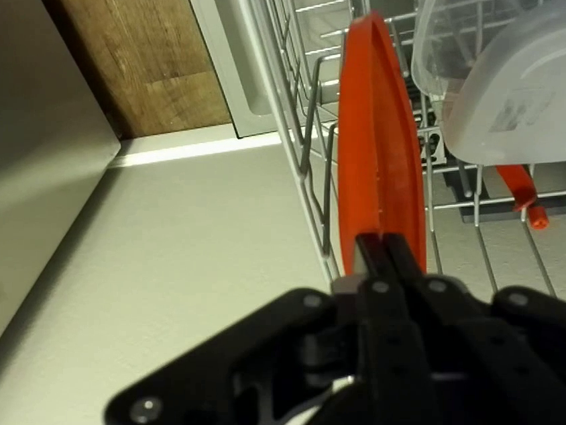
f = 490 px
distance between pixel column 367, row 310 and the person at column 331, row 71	Person not visible.
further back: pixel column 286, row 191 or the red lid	Pixel column 286, row 191.
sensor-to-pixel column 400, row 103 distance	20.4 cm.
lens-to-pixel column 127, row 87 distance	98.6 cm.
